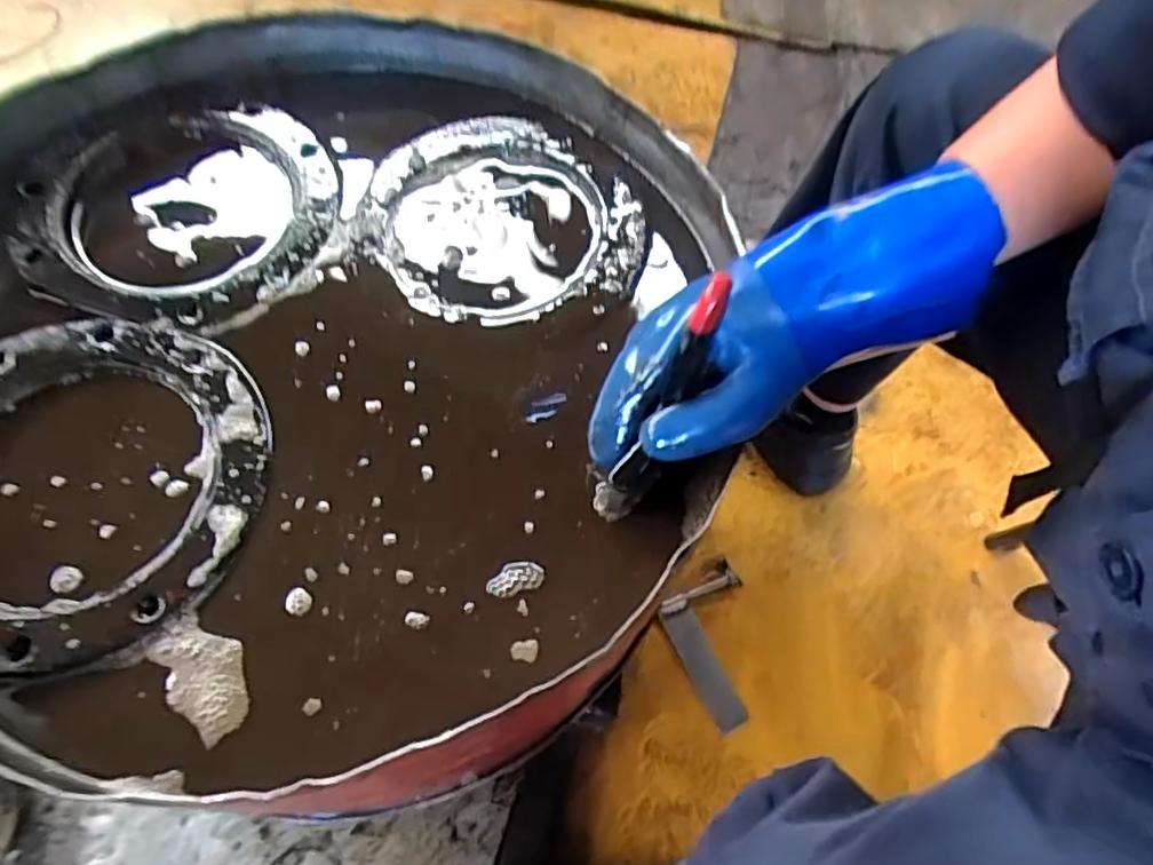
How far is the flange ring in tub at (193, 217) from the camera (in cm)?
54.8
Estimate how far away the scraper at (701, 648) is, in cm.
76.3
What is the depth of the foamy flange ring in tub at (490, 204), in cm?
55.3
